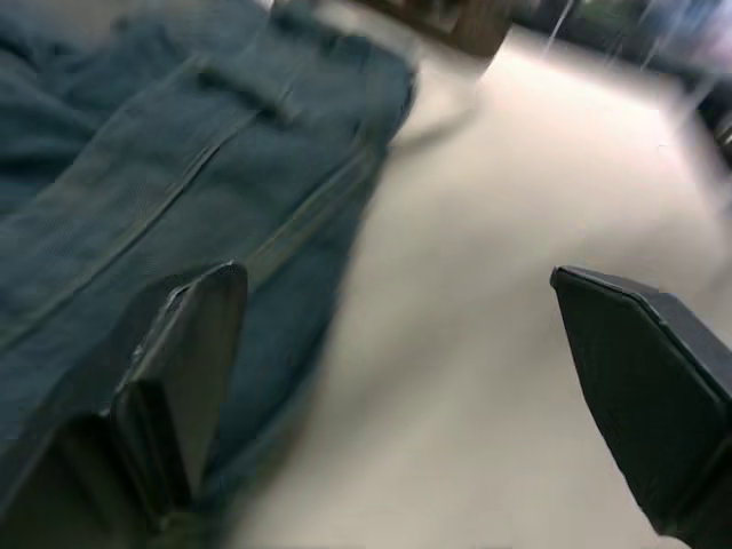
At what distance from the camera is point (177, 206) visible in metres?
0.188

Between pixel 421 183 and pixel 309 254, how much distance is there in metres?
0.108

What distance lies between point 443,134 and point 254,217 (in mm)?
176

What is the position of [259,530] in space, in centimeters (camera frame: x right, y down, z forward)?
(-2.8, 6.8, 11.9)

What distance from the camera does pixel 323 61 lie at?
0.319 metres

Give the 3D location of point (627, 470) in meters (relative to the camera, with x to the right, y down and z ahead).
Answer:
(0.043, 0.032, 0.072)

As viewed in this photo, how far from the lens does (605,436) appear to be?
7.8 cm

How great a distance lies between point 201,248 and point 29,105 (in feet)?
0.392

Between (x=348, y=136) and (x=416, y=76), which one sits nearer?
(x=348, y=136)

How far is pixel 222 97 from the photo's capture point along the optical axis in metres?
0.235

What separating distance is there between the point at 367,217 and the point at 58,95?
0.533 ft

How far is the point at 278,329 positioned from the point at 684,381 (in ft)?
0.380

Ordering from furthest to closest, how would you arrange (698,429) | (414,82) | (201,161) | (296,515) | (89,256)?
(414,82)
(201,161)
(89,256)
(296,515)
(698,429)

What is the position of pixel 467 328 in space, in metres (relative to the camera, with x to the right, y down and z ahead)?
(0.044, 0.023, 0.188)

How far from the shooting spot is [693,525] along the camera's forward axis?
6.0 centimetres

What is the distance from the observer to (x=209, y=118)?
0.733ft

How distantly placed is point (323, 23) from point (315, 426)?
0.313m

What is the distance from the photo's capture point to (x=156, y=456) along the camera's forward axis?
6.1cm

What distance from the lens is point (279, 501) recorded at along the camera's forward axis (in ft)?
0.411

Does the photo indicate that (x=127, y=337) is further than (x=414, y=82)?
No

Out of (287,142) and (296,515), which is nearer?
(296,515)

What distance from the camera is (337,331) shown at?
0.175m

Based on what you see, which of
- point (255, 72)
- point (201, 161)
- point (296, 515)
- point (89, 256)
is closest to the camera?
point (296, 515)
